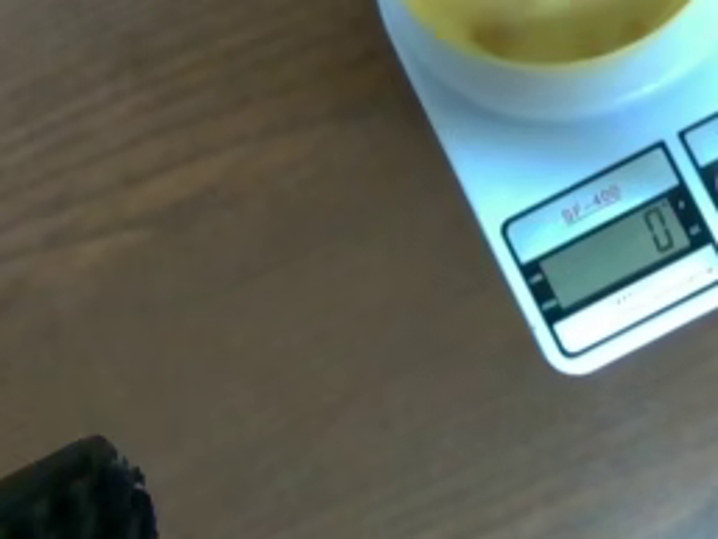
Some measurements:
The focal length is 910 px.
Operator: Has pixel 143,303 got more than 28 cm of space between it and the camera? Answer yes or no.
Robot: yes
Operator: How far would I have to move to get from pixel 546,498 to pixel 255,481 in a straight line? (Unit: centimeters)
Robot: approximately 11.0 cm
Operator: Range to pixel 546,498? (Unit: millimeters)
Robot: approximately 332 mm
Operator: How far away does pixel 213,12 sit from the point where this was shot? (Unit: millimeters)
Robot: approximately 398 mm
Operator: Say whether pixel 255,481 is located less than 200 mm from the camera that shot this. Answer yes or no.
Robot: no
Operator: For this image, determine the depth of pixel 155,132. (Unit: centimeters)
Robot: approximately 39.9 cm
